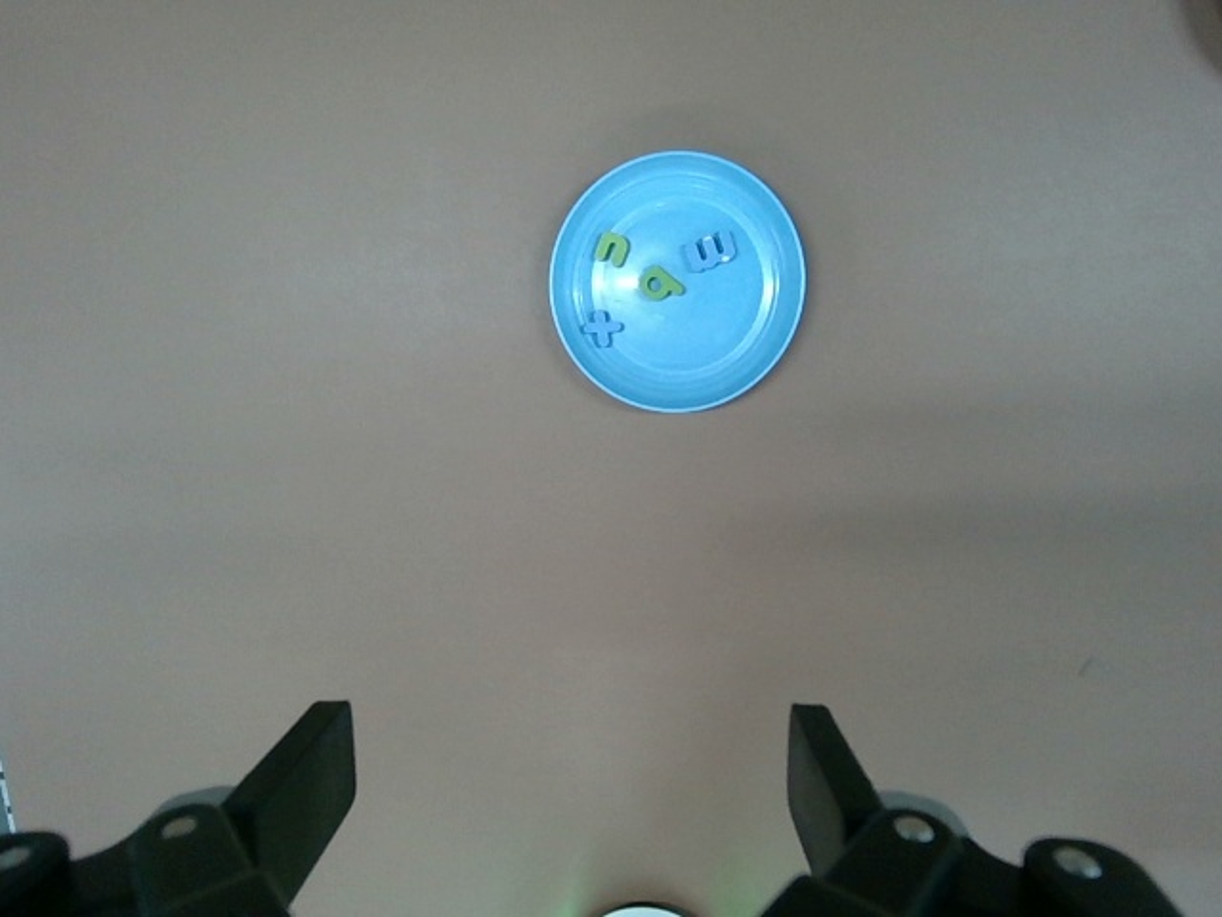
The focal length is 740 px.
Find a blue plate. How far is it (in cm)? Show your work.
Pixel: (753, 337)
Edges: (677, 151), (677, 411)
Size in pixels = 411 - 151 = 260 px
Real size ≈ 19.9 cm
Distance from the camera = focal length * real size / size in pixels = 740 * 19.9 / 260 = 56.6 cm
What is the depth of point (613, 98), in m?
0.578
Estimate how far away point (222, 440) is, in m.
0.656
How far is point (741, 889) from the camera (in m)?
0.690
